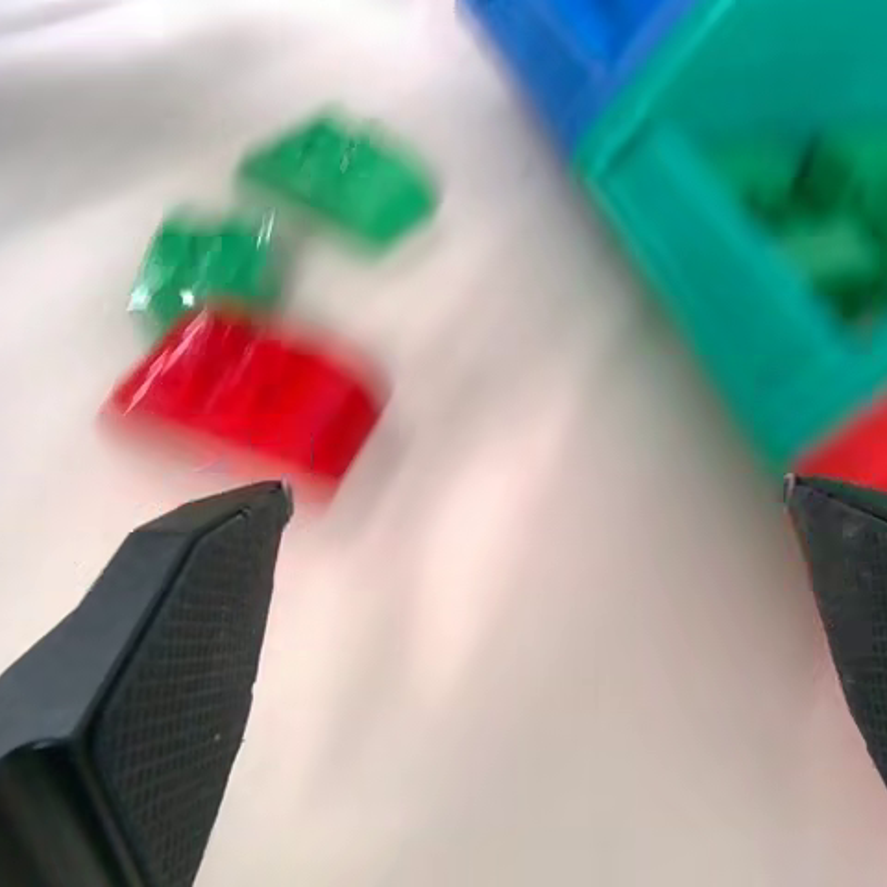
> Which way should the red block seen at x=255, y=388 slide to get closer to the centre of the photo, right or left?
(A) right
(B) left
A
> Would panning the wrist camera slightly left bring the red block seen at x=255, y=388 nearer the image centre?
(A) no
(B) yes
B
